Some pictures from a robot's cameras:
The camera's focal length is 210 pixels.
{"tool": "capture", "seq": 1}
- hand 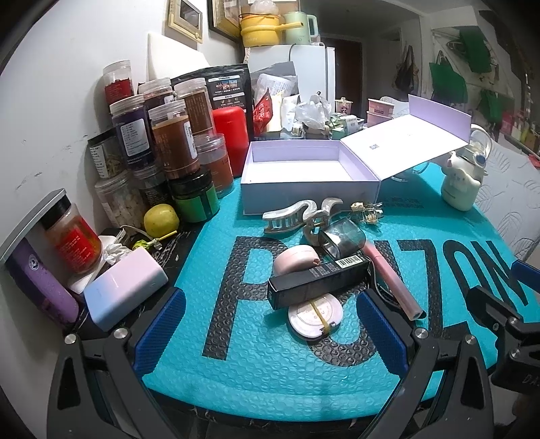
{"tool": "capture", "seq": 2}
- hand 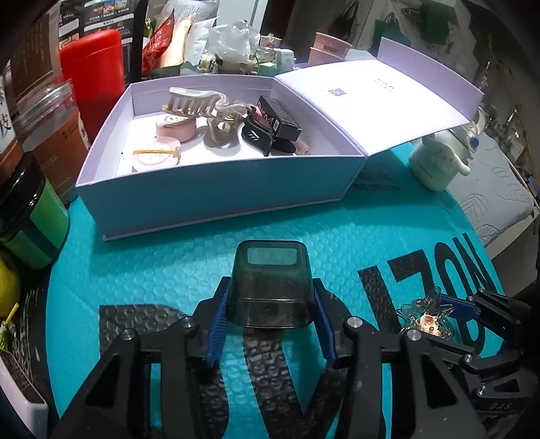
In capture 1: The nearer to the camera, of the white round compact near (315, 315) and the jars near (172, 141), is the white round compact.
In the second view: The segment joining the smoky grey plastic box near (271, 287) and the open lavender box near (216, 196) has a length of 7.5 cm.
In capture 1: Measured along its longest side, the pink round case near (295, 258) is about 4.6 cm.
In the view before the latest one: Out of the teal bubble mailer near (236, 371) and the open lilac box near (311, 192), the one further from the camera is the open lilac box.
